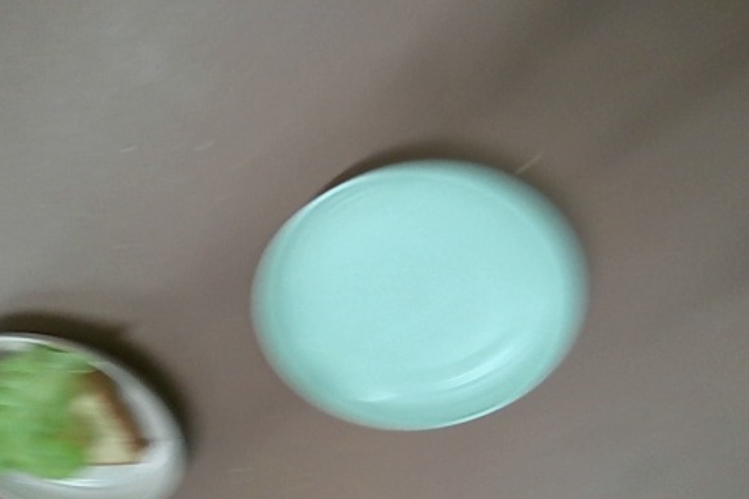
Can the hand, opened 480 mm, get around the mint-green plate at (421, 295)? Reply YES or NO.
YES
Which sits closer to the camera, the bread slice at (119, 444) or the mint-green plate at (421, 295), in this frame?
The mint-green plate
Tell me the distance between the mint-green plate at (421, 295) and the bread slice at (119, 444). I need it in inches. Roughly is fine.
11 in
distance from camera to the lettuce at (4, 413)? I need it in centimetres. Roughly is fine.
45 cm
